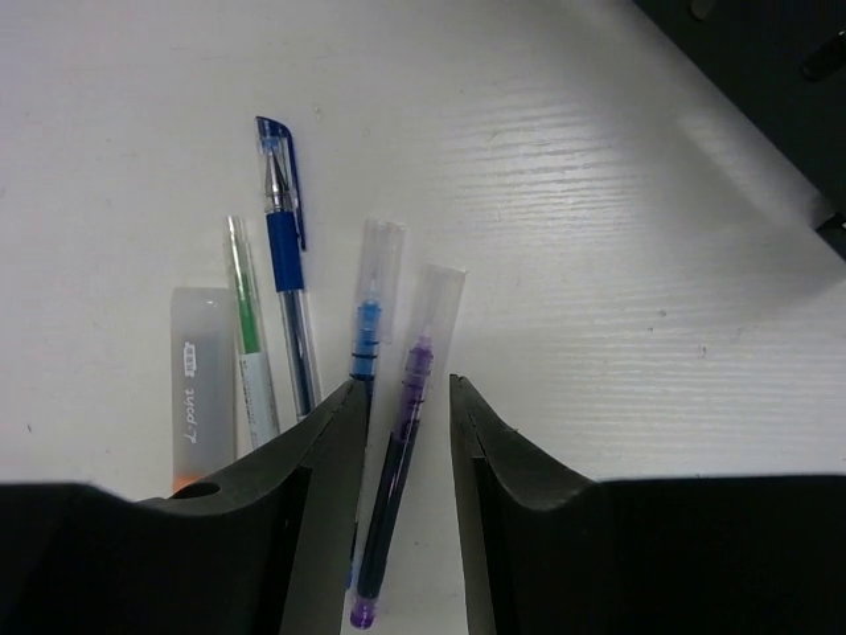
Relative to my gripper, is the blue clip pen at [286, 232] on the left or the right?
left
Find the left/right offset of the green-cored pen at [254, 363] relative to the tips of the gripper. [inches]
2.4 inches left
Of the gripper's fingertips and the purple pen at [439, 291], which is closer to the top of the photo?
the purple pen at [439, 291]
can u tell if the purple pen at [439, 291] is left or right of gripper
right
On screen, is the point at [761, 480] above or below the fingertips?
below
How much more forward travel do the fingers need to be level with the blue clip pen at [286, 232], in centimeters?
about 7.1 centimeters
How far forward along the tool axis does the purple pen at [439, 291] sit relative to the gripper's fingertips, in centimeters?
about 5.3 centimeters
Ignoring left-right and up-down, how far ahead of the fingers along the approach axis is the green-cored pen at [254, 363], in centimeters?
about 3.9 centimeters
